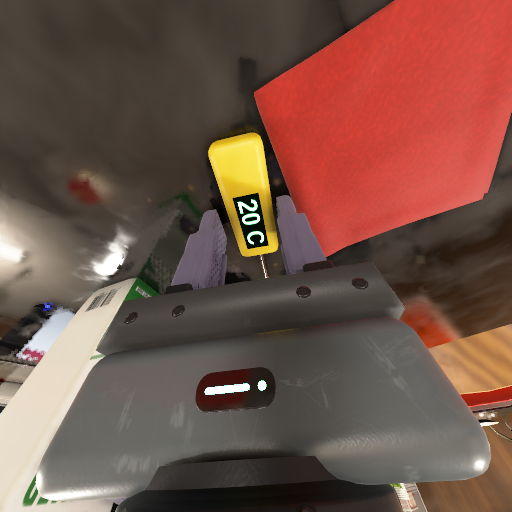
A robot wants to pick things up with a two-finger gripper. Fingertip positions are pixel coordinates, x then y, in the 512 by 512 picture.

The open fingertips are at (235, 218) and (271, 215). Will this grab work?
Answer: No

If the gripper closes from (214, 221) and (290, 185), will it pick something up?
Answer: Yes

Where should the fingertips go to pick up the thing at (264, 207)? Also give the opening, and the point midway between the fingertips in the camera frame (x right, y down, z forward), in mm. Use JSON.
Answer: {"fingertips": [[215, 209], [286, 194]], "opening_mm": 56, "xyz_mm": [-4, -41, 146]}

